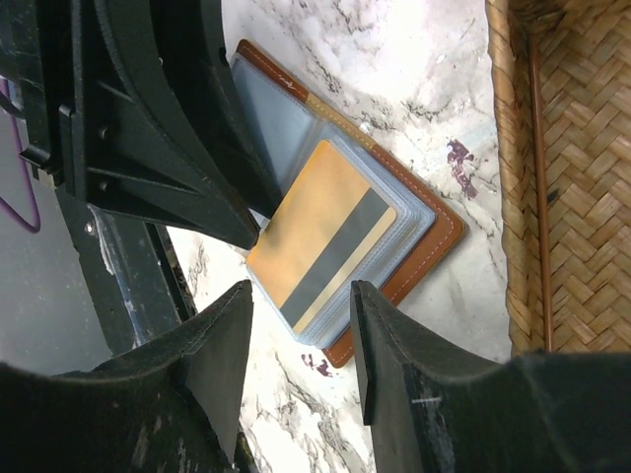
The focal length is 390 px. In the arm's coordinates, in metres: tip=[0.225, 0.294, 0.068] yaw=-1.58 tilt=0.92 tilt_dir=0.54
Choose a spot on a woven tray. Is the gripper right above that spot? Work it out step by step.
Woven tray: at (571, 197)
Going straight down, the gripper lands at: (349, 273)
Error right in the image ≈ 0.085 m
Error up in the image ≈ 0.034 m
Image right, in the arm's axes = (cos(yaw), sin(yaw)) = (cos(-1.58), sin(-1.58)) = (-0.009, -1.000)
Image up, in the arm's axes = (-sin(yaw), cos(yaw)) = (1.000, -0.009)
Move = error right · image right + error up · image up = 0.085 · (-0.009, -1.000) + 0.034 · (1.000, -0.009) = (0.033, -0.085) m
Target = tip + move = (0.225, 0.294) + (0.033, -0.085) = (0.258, 0.209) m
Length of the move = √(0.033² + (-0.085)²) = 0.091 m
Lined up (within 0.02 m)? 0.091 ≥ 0.02, so no
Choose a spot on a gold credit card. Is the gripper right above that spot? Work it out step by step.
Gold credit card: at (326, 237)
Going straight down, the gripper lands at: (349, 273)
Error right in the image ≈ -0.012 m
Error up in the image ≈ 0.016 m
Image right, in the arm's axes = (cos(yaw), sin(yaw)) = (cos(-1.58), sin(-1.58)) = (-0.009, -1.000)
Image up, in the arm's axes = (-sin(yaw), cos(yaw)) = (1.000, -0.009)
Move = error right · image right + error up · image up = -0.012 · (-0.009, -1.000) + 0.016 · (1.000, -0.009) = (0.016, 0.012) m
Target = tip + move = (0.225, 0.294) + (0.016, 0.012) = (0.241, 0.306) m
Length of the move = √(0.016² + 0.012²) = 0.02000 m
Lined up (within 0.02 m)? 0.02000 ≥ 0.02, so no
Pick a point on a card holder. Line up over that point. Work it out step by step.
Card holder: at (446, 229)
Going straight down, the gripper lands at: (349, 273)
Error right in the image ≈ 0.041 m
Error up in the image ≈ 0.021 m
Image right, in the arm's axes = (cos(yaw), sin(yaw)) = (cos(-1.58), sin(-1.58)) = (-0.009, -1.000)
Image up, in the arm's axes = (-sin(yaw), cos(yaw)) = (1.000, -0.009)
Move = error right · image right + error up · image up = 0.041 · (-0.009, -1.000) + 0.021 · (1.000, -0.009) = (0.021, -0.041) m
Target = tip + move = (0.225, 0.294) + (0.021, -0.041) = (0.246, 0.253) m
Length of the move = √(0.021² + (-0.041)²) = 0.046 m
Lined up to begin with (within 0.02 m)? 0.046 ≥ 0.02, so no
